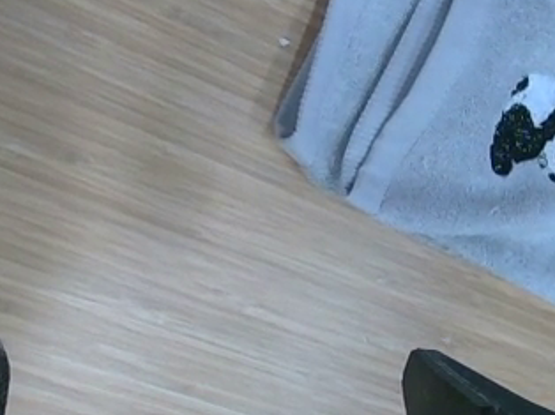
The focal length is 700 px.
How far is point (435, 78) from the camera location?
12.35 inches

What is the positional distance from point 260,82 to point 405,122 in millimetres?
66

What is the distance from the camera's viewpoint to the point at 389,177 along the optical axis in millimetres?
307

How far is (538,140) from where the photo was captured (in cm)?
32.4

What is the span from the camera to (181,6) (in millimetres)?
282

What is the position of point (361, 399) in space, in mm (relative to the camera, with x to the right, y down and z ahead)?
(41, 94, 333)

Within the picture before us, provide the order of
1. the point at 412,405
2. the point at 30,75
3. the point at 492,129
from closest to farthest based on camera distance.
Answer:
the point at 412,405 → the point at 30,75 → the point at 492,129

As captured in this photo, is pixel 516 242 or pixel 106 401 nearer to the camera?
pixel 106 401

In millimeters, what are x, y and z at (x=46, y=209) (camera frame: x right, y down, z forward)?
(-94, 1, 278)

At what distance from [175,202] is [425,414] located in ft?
0.592

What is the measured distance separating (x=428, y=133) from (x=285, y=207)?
0.230 ft

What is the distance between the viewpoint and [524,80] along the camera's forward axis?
0.322 metres

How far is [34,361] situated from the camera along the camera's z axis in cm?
28.6

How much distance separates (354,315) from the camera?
1.066 feet

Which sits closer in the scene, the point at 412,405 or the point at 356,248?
the point at 412,405

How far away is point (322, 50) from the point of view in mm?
299

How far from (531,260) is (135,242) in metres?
0.191

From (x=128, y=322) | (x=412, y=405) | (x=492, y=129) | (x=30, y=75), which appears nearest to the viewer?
(x=412, y=405)

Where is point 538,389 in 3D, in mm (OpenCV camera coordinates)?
(135, 95, 362)

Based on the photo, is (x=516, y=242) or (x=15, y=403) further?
(x=516, y=242)

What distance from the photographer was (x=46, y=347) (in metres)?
0.286

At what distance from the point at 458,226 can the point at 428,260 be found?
0.033 meters

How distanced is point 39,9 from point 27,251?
0.095m
